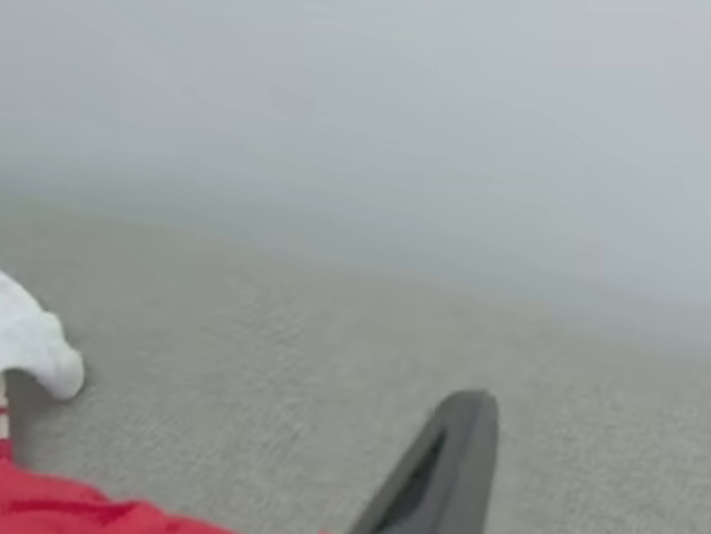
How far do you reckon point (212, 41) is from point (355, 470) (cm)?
It comes to 44.8 centimetres.

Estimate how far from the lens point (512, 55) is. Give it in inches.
That's 23.2 inches.

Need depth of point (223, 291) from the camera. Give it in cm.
About 50.3 centimetres from the camera.

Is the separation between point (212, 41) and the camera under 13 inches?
no

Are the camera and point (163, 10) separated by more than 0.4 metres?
yes

